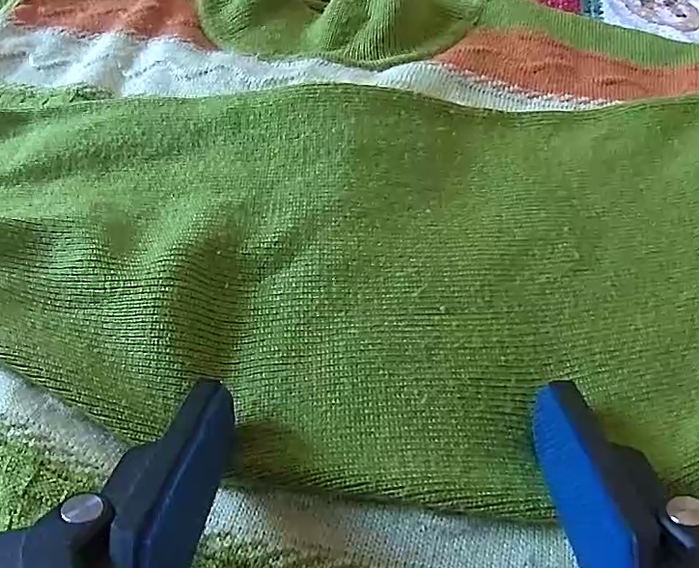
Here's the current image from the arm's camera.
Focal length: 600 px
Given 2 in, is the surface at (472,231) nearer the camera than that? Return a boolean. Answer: false
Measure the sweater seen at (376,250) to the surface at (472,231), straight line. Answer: approximately 1.0 in
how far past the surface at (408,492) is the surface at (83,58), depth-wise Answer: approximately 4.6 in
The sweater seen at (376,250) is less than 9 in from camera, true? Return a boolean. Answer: true
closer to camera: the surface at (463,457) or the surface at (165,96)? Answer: the surface at (463,457)
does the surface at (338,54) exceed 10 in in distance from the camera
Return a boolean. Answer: false
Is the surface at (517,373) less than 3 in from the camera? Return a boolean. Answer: false
